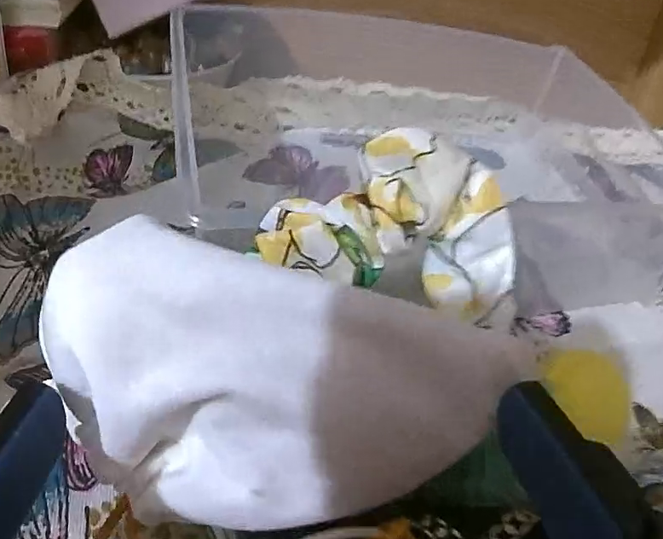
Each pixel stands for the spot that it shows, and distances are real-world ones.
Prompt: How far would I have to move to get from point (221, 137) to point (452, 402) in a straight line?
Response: 22 centimeters

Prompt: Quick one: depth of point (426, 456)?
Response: That's 11 centimeters.

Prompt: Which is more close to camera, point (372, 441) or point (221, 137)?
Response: Point (372, 441) is closer to the camera.

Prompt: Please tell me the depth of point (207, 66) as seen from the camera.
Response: Somewhere near 26 centimeters.

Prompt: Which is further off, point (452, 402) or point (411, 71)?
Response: It would be point (411, 71).

